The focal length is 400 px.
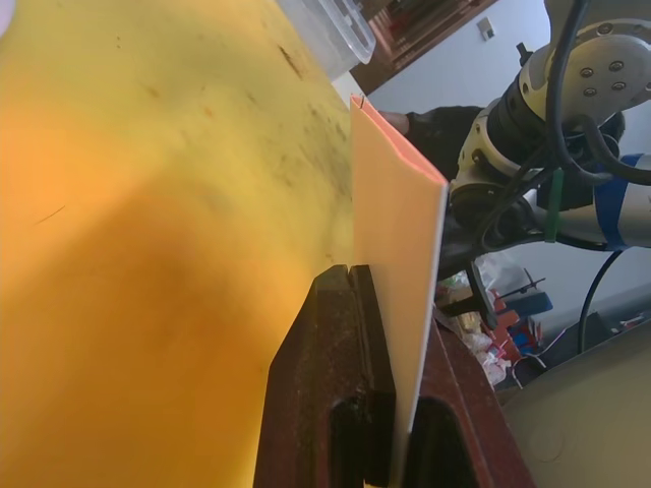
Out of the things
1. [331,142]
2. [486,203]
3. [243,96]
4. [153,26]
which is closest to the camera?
[153,26]

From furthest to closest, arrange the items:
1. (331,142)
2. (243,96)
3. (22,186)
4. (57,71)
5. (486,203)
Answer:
(331,142), (486,203), (243,96), (57,71), (22,186)

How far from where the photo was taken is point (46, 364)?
86 millimetres

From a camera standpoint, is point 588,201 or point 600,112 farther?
point 588,201

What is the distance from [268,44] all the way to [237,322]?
9.73 inches

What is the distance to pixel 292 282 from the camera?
182 mm

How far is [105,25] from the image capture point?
16.0 cm

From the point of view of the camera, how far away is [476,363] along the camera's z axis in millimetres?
67

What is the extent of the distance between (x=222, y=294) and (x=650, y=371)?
0.703ft

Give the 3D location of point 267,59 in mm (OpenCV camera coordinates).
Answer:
(-42, -131, 290)

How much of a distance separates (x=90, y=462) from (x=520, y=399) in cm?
23.5

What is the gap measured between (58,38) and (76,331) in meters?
0.105

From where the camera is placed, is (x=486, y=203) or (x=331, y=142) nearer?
(x=486, y=203)

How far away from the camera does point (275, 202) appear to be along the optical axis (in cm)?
20.3

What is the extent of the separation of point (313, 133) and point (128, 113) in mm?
167

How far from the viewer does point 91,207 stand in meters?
0.114

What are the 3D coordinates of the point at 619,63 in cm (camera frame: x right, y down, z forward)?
(13.8, -8.2, 18.5)

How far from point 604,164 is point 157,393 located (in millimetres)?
229

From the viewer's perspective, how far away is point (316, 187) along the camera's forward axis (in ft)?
0.839

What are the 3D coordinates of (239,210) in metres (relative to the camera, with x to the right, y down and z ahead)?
(-0.037, -0.013, 0.174)

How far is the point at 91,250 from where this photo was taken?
0.352 ft

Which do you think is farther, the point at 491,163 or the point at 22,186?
the point at 491,163

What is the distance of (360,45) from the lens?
0.436 metres
